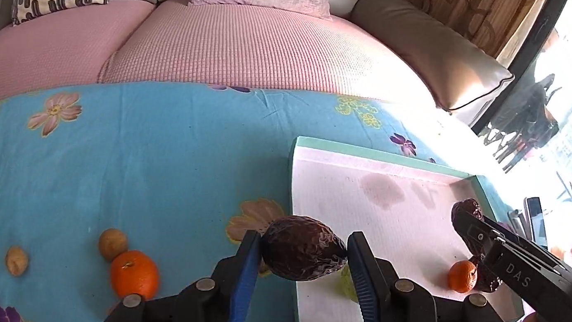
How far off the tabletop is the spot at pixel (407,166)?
Its height is 1.8 centimeters.
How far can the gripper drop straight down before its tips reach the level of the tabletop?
The tips are 8.1 centimeters up.
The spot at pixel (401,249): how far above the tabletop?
Its height is 0.0 centimeters.
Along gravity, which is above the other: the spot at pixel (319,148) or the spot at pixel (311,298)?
The spot at pixel (319,148) is higher.
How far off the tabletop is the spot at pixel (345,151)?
It's 2.3 centimeters up.
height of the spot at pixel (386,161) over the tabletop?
It's 1.9 centimeters up.
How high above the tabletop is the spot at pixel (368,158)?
It's 1.8 centimeters up.
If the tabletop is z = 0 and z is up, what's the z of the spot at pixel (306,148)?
It's 1.8 centimeters up.
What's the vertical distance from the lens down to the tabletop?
It's 19.8 centimeters up.
